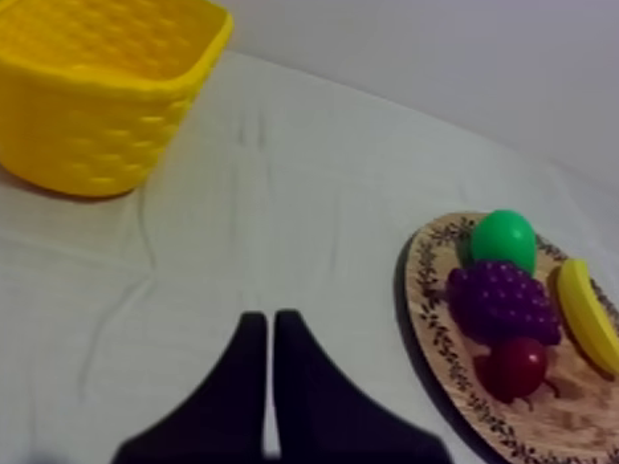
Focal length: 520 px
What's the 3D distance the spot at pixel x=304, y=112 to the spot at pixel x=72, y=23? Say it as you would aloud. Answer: twenty-nine centimetres
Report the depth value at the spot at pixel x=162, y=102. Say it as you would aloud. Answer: thirty-two centimetres
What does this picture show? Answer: A dark gripper points over a white-covered surface with a yellow basket at the upper left and a patterned round plate of toy fruit at the right.
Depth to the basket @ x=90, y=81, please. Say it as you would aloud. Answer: twenty-nine centimetres
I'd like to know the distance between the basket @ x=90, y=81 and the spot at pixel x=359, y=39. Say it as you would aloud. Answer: forty-six centimetres
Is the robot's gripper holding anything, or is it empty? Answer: It is empty
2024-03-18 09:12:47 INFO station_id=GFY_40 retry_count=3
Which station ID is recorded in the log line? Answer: The station ID is GFY_40.
